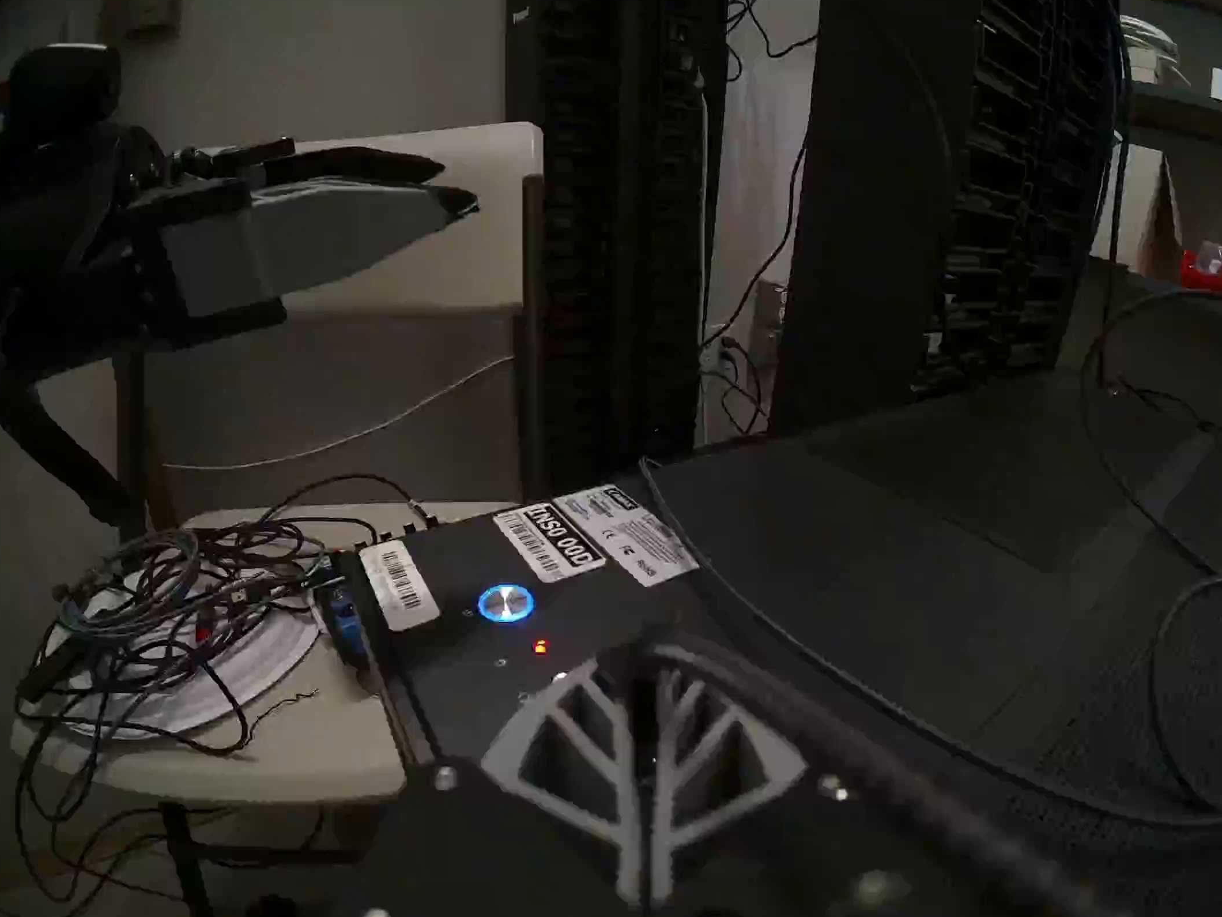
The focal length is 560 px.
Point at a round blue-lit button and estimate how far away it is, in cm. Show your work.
Position in the image: (500, 604)
Endpoints: (478, 603), (534, 603)
Size in the image = 534 - 478 = 56 px
Real size ≈ 1.8 cm
Distance = focal length × real size / size in the image = 560 × 1.8 / 56 = 18.0 cm
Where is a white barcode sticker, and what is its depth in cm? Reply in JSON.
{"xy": [536, 529], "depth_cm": 21.8}
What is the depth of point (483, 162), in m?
0.56
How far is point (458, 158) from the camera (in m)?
0.57
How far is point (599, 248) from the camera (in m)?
0.92
